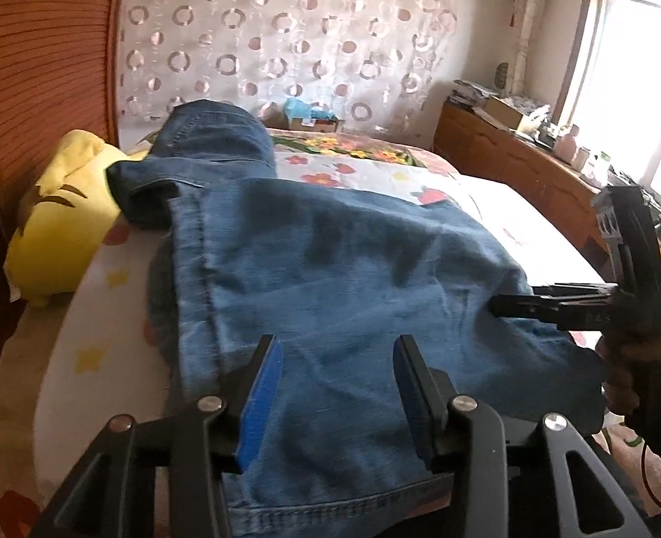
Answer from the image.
sensor-to-point at <333, 285> distance ... 7.3 inches.
the point at <99, 175> observed depth ... 18.8 inches.
less depth (the point at <181, 235> vs the point at <192, 94>) ... The point at <181, 235>.
the point at <359, 131> z distance from camera ... 81.6 inches.
farther item, the point at <179, 23> vs the point at <349, 409> ... The point at <179, 23>.
point-to-point distance the point at <179, 23>–the point at <181, 235> ... 80.8 inches.
distance the point at <333, 285> to the point at <359, 131> ... 84.1 inches.
